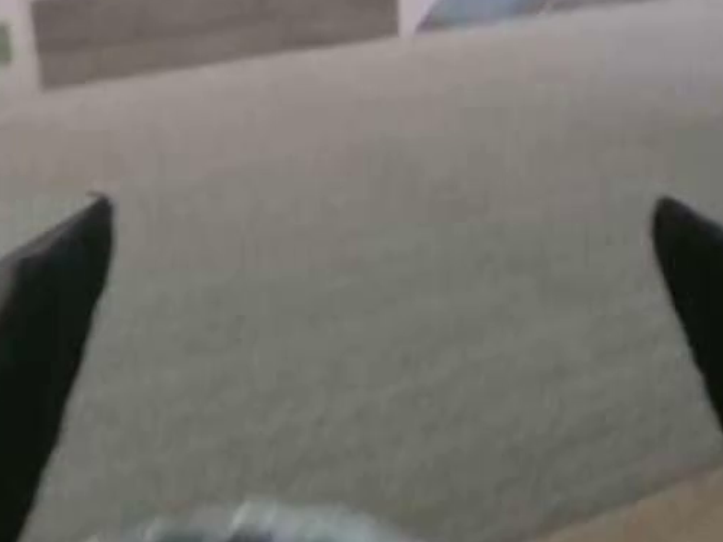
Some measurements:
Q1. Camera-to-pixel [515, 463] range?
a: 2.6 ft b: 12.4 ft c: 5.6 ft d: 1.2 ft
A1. a: 2.6 ft

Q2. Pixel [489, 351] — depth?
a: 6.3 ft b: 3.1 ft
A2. b: 3.1 ft

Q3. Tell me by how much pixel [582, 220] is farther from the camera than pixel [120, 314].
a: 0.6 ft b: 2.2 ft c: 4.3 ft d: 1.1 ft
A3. a: 0.6 ft

